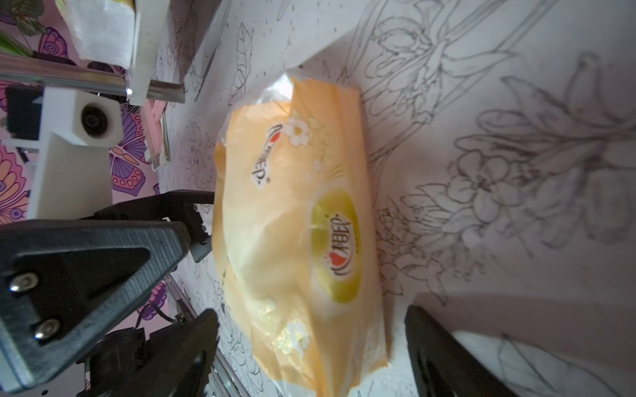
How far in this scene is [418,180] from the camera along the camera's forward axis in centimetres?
9.1

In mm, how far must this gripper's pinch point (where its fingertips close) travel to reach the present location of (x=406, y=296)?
42

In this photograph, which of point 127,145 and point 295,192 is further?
point 127,145

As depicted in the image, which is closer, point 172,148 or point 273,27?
point 273,27

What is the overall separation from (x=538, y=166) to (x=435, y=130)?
3.1cm

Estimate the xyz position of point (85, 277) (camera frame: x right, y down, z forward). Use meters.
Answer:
(-0.101, 0.034, 0.099)

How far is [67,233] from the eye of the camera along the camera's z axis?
0.094 meters

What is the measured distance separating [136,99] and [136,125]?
0.430 meters

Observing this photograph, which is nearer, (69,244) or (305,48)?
(69,244)

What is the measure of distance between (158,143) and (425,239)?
56.6 centimetres

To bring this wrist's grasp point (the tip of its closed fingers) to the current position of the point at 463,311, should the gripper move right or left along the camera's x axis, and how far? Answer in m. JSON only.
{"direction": "right", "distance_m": 0.055}

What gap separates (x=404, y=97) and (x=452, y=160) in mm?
31

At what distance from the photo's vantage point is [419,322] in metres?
0.087

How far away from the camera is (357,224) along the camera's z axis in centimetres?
9.0

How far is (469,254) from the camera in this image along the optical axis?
0.080m

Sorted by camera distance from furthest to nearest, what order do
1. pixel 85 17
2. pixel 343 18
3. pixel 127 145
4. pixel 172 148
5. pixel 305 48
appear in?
pixel 127 145
pixel 172 148
pixel 85 17
pixel 305 48
pixel 343 18

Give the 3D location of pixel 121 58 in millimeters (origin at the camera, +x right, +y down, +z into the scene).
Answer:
(-200, -132, 232)

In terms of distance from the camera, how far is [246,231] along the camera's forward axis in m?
0.085

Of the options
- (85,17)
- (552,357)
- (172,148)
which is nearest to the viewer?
(552,357)

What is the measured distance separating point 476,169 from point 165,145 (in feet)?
1.759

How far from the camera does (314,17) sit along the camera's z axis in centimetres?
12.4

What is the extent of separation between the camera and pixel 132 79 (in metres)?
0.255

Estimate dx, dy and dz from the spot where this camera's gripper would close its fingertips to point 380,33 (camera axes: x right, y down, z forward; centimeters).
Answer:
(2.9, -11.5, 0.1)

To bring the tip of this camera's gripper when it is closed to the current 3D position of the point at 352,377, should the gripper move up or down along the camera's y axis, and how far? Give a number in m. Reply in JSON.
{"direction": "down", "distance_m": 0.017}

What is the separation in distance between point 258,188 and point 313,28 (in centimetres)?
9.6

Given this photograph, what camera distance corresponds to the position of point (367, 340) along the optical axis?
0.094 meters

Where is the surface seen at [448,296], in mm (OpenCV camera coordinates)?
(52, 37, 86)
